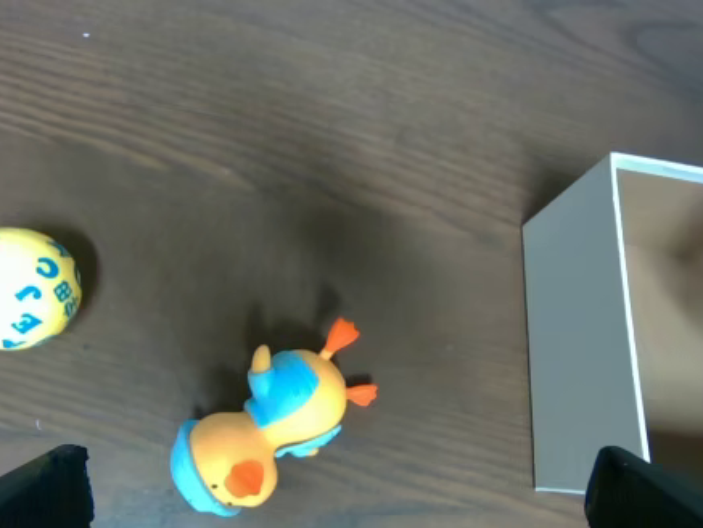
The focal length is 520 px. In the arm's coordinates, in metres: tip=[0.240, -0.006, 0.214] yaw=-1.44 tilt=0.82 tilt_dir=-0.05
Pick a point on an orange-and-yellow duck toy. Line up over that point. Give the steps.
Orange-and-yellow duck toy: at (229, 445)
Where the gripper would land: (264, 477)
Offset right in the picture ≈ -0.018 m
Offset up in the picture ≈ 0.015 m
Picture right, in the arm's axes = (cos(yaw), sin(yaw)) = (cos(-1.44), sin(-1.44)) = (0.130, -0.991)
Picture up, in the arm's axes = (-sin(yaw), cos(yaw)) = (0.991, 0.130)
Move = offset right × picture right + offset up × picture up = -0.018 × (0.130, -0.991) + 0.015 × (0.991, 0.130) = (0.013, 0.020) m
Target = tip + move = (0.240, -0.006) + (0.013, 0.020) = (0.253, 0.014) m
Distance to move = √(0.013² + 0.020²) = 0.024 m
Already lined up (within 0.02 m)? 0.024 ≥ 0.02, so no
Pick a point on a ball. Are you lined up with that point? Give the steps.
Ball: at (8, 287)
Where the gripper would land: (264, 477)
Offset right in the picture ≈ -0.129 m
Offset up in the picture ≈ 0.087 m
Picture right, in the arm's axes = (cos(yaw), sin(yaw)) = (cos(-1.44), sin(-1.44)) = (0.130, -0.991)
Picture up, in the arm's axes = (-sin(yaw), cos(yaw)) = (0.991, 0.130)
Move = offset right × picture right + offset up × picture up = -0.129 × (0.130, -0.991) + 0.087 × (0.991, 0.130) = (0.069, 0.139) m
Target = tip + move = (0.240, -0.006) + (0.069, 0.139) = (0.309, 0.133) m
Distance to move = √(0.069² + 0.139²) = 0.155 m
Lined up (within 0.02 m)? 0.155 ≥ 0.02, so no
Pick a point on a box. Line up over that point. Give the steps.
Box: at (684, 256)
Where the gripper would land: (264, 477)
Offset right in the picture ≈ 0.319 m
Offset up in the picture ≈ 0.162 m
Picture right, in the arm's axes = (cos(yaw), sin(yaw)) = (cos(-1.44), sin(-1.44)) = (0.130, -0.991)
Picture up, in the arm's axes = (-sin(yaw), cos(yaw)) = (0.991, 0.130)
Move = offset right × picture right + offset up × picture up = 0.319 × (0.130, -0.991) + 0.162 × (0.991, 0.130) = (0.202, -0.295) m
Target = tip + move = (0.240, -0.006) + (0.202, -0.295) = (0.442, -0.301) m
Distance to move = √(0.202² + (-0.295)²) = 0.358 m
Already lined up (within 0.02 m)? 0.358 ≥ 0.02, so no
